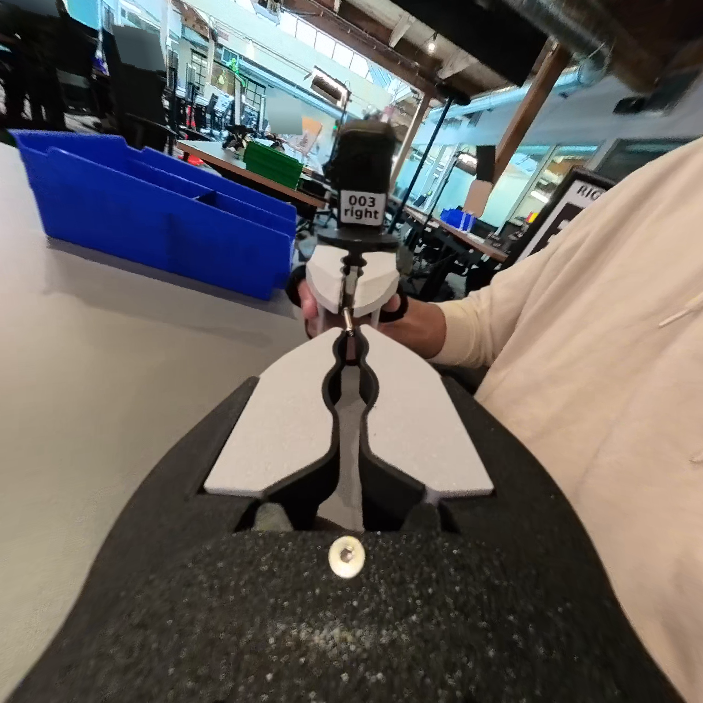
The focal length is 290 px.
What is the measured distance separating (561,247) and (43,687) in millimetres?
497

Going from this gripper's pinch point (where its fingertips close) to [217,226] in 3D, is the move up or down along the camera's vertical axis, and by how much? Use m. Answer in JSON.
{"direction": "up", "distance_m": 0.141}

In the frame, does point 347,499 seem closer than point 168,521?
No

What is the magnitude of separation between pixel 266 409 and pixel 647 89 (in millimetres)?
5260

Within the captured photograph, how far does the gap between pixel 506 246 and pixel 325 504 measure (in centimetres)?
255.7

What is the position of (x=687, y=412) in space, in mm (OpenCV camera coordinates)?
(251, 46, 221)

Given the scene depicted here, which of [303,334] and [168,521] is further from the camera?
[303,334]

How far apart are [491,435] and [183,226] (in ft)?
1.323

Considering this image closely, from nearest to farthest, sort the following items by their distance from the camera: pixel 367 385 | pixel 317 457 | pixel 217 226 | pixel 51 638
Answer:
pixel 317 457 < pixel 367 385 < pixel 51 638 < pixel 217 226

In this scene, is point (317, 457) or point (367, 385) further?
point (367, 385)

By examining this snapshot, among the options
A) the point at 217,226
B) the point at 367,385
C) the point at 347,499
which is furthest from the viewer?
the point at 217,226

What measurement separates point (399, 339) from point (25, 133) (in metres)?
0.465

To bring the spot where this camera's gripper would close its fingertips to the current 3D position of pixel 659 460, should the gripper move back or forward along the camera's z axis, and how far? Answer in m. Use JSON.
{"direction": "forward", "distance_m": 0.083}

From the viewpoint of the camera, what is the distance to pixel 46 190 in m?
0.319

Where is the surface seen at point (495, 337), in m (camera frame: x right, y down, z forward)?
(0.221, -0.022, 0.453)

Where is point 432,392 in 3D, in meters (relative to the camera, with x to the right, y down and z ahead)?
(0.024, 0.012, 0.089)

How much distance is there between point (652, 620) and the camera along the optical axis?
20.3 centimetres

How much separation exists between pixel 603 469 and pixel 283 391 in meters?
0.293

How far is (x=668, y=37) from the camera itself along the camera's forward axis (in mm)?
2887

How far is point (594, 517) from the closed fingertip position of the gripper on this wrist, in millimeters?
268

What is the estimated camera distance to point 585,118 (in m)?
3.812

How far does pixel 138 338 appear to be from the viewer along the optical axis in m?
0.276

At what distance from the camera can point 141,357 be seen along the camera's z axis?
260 millimetres

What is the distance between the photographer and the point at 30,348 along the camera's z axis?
0.225 meters

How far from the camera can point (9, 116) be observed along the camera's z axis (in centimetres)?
250.1

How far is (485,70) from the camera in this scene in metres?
4.511

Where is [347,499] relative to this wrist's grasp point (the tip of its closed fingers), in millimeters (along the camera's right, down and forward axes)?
(-2, 123, 82)
